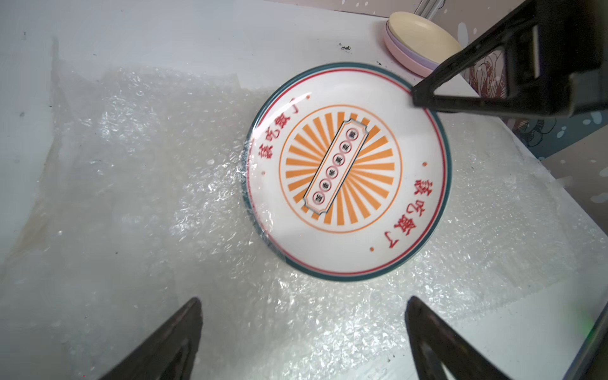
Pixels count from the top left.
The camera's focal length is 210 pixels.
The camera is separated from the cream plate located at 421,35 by fifty-three centimetres.
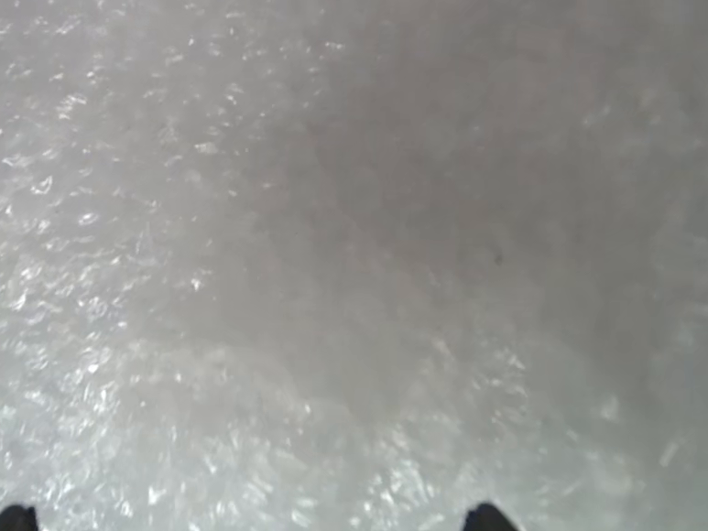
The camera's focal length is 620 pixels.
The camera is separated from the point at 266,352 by fifteen centimetres.
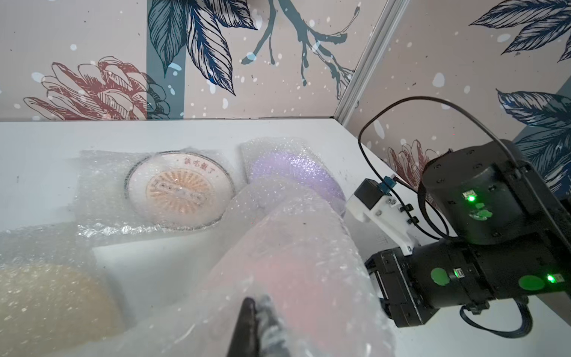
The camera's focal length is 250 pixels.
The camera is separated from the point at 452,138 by sixty-nine centimetres.
